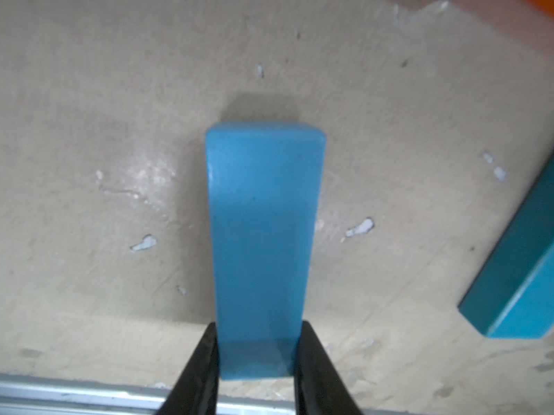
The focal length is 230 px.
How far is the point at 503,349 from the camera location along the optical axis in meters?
0.133

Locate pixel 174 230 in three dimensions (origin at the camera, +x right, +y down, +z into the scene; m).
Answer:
(-0.035, 0.007, 0.077)

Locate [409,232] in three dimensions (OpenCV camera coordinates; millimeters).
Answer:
(49, 9, 90)

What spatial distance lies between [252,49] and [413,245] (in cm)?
8.5

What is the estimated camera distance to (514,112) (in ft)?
0.248

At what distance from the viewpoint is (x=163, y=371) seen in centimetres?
10.7

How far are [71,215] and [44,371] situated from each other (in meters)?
0.081

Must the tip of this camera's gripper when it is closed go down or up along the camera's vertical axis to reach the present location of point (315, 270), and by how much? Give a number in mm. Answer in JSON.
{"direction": "up", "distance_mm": 25}

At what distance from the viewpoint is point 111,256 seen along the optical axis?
0.078 metres

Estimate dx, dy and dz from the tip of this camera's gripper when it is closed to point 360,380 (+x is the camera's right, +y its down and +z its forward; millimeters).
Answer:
(51, 39, 34)

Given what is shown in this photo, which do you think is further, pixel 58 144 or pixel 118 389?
pixel 118 389

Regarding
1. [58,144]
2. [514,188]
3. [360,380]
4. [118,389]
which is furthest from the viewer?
[360,380]

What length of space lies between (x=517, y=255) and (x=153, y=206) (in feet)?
0.430

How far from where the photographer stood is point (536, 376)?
0.490 ft

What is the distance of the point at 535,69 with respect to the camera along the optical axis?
71 millimetres

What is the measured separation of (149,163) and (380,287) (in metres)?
0.098

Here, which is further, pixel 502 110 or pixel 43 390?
pixel 43 390

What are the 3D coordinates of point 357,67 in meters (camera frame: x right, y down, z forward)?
(0.022, -0.035, 0.063)

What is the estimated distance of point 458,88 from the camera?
0.070 metres

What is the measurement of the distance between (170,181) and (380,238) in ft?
0.249

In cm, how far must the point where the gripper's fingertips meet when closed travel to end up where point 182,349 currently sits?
3.8

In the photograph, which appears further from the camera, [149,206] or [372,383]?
[372,383]

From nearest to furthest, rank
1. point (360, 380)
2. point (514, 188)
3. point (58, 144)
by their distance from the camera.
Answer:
point (58, 144) → point (514, 188) → point (360, 380)

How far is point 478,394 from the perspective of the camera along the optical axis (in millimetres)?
151

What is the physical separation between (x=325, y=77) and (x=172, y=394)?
0.089m

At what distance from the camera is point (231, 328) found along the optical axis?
7.6cm

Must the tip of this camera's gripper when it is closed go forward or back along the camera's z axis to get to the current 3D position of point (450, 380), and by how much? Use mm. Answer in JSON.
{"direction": "forward", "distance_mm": 45}
